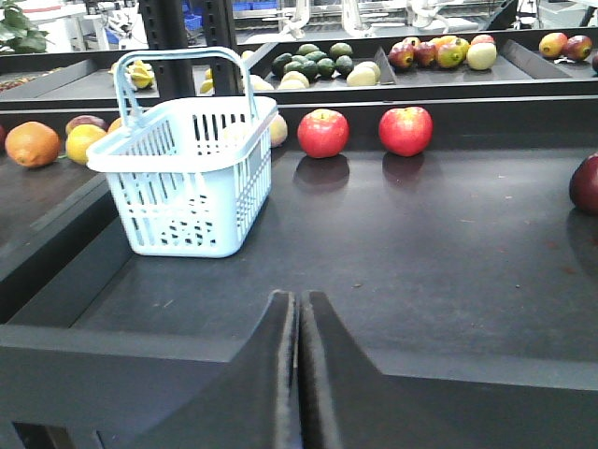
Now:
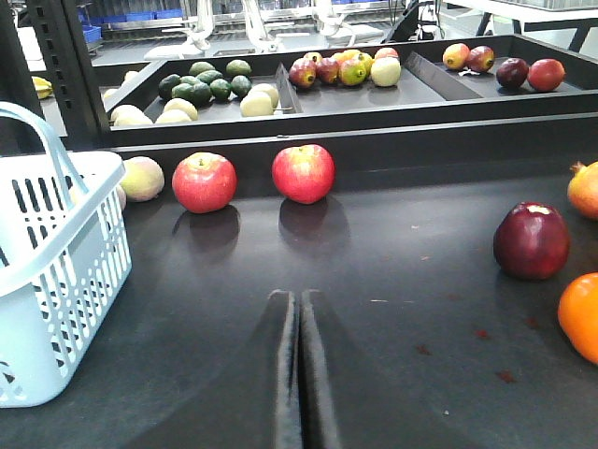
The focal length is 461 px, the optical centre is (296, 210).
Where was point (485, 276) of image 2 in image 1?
[560, 211]
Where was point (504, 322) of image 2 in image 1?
[571, 239]
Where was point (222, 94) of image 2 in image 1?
[328, 71]
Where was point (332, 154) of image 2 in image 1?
[431, 116]
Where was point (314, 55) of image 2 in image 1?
[413, 40]
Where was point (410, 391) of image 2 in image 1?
[490, 272]
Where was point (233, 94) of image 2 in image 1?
[336, 73]
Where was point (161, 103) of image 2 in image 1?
[273, 78]
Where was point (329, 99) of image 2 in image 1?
[425, 79]
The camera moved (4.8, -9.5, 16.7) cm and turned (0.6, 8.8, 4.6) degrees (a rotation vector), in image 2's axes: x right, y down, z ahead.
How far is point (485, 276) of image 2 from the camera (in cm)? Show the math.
In image 1: (560, 211)
Lens distortion: small
Corrected for the turn = (560, 211) rotated by (-0.6, -8.8, -4.6) degrees = (472, 199)
Parallax in y = 199 - 276 = -77 px
Pixels from centre = 199 - 210 = -11 px
Depth = (focal length * move down - pixels from centre * move ahead) / parallax = (461 * (-9.5) - (-11) * 16.7) / (-77) = (-4379.5 - (-183.7)) / (-77) = -4195.8 / (-77) = 54.5 cm
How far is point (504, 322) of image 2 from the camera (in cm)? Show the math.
In image 1: (571, 239)
Lens distortion: small
Corrected for the turn = (571, 239) rotated by (-0.6, -8.8, -4.6) degrees = (484, 224)
Parallax in y = 224 - 322 = -98 px
Pixels from centre = 224 - 210 = 14 px
Depth = (focal length * move down - pixels from centre * move ahead) / parallax = (461 * (-9.5) - 14 * 16.7) / (-98) = (-4379.5 - 233.8) / (-98) = -4613.3 / (-98) = 47.1 cm
